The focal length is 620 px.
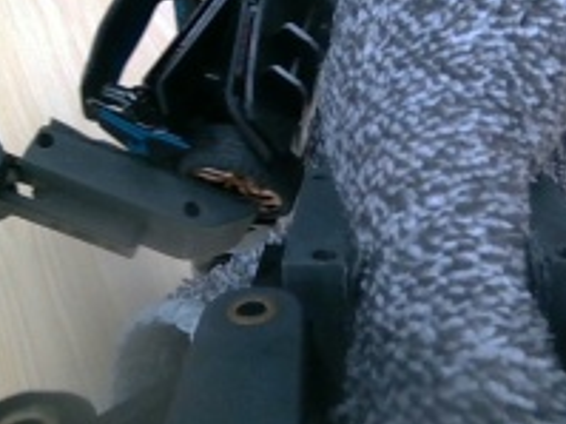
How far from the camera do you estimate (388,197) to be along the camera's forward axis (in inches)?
3.10

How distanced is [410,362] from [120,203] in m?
0.064

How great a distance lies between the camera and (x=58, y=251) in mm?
340

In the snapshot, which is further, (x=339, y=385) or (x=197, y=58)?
(x=197, y=58)

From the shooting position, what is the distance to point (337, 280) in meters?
0.074

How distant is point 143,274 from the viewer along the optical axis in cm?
30.8

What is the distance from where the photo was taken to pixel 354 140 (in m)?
0.086

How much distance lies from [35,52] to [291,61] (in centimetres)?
35.0

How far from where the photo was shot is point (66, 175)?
110 mm

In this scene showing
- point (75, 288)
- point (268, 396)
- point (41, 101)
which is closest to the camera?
point (268, 396)

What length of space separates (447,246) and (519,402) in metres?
0.020

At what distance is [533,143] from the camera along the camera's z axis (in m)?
0.078

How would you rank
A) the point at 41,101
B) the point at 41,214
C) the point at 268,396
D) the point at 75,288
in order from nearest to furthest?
the point at 268,396
the point at 41,214
the point at 75,288
the point at 41,101

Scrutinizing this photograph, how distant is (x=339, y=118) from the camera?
0.089m

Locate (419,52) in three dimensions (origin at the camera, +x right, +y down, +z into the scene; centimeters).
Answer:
(1.8, -2.1, 8.0)

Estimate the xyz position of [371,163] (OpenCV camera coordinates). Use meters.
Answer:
(0.012, -0.007, 0.082)

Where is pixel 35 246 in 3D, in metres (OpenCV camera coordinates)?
(-0.129, 0.017, 0.350)

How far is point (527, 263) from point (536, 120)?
0.019 m

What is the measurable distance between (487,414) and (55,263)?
1.010 ft

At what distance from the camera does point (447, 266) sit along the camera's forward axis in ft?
0.235

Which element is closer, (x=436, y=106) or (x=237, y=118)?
(x=436, y=106)

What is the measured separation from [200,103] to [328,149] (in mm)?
51
